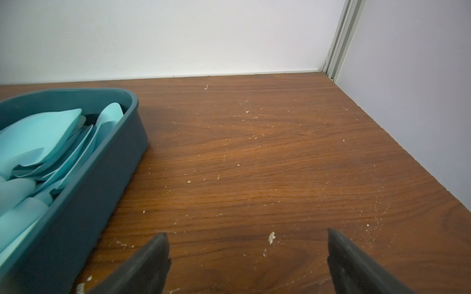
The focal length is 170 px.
Counting only the direction the gripper points, the teal box at pixel (97, 183) is ahead of the jaw tips by 7cm.
To center on the teal box at pixel (97, 183), the arm must translate left.
